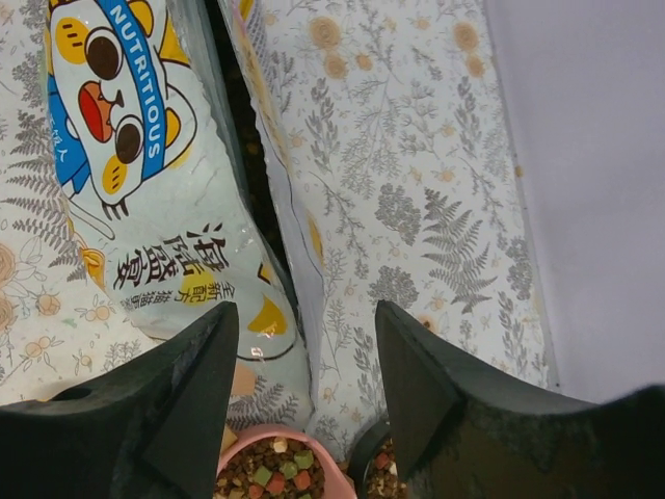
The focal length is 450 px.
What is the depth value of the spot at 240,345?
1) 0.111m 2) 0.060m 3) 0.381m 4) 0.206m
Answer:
4)
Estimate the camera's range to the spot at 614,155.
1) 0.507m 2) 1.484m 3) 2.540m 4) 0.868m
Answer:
1)
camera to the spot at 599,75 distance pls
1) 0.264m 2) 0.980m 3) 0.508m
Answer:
3)
